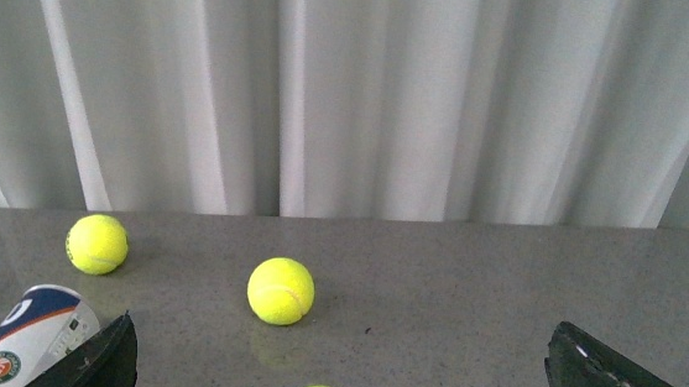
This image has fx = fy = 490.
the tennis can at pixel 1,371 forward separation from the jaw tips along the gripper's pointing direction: 7 inches
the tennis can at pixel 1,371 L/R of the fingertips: Left
